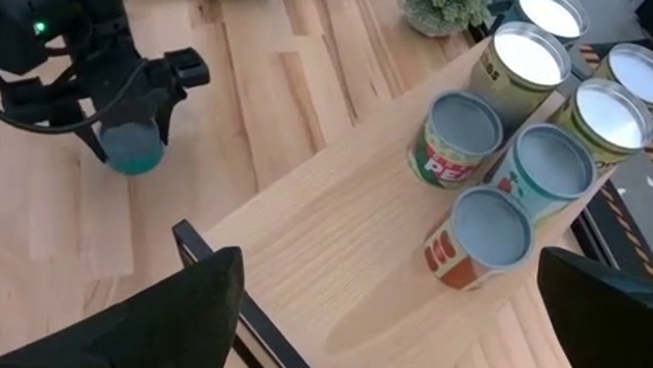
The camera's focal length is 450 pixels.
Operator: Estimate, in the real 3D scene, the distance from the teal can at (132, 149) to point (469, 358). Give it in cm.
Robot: Close to 41.6 centimeters.
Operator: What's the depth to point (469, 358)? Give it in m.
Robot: It's about 0.470 meters away.
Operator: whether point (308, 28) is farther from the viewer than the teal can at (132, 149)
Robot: Yep.
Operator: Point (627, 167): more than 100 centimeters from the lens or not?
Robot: Yep.
